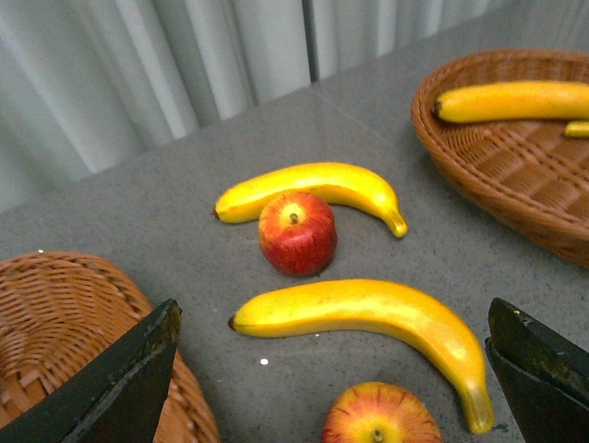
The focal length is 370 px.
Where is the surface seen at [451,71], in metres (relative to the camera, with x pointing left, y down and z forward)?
(-0.184, -0.175, 0.430)

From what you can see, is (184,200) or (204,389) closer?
(204,389)

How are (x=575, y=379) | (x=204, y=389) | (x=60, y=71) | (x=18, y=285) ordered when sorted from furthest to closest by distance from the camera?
(x=60, y=71) → (x=18, y=285) → (x=204, y=389) → (x=575, y=379)

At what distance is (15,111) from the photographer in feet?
1.45

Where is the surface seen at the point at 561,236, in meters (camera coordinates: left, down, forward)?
(-0.198, 0.011, 0.270)

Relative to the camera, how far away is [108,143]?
1.626 feet

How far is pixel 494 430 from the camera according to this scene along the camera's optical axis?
0.763ft

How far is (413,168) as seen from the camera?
415mm

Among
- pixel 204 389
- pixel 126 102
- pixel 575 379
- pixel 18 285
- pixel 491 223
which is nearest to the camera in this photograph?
pixel 575 379

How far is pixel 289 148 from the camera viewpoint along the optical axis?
0.48 meters

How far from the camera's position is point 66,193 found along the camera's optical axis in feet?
1.55

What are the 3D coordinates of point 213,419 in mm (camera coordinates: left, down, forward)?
(44, 109, 200)

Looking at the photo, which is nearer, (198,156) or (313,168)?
(313,168)

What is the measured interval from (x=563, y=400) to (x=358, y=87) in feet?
1.82

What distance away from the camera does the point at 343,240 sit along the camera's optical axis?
35.8 centimetres

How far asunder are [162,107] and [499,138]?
0.43 m

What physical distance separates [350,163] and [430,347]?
9.71 inches

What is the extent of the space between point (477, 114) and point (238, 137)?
303mm

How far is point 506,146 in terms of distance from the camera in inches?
16.04

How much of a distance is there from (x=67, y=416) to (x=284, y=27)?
1.852 feet

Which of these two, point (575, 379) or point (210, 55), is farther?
point (210, 55)

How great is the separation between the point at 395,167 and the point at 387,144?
4.7 cm

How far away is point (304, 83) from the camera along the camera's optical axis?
602 millimetres
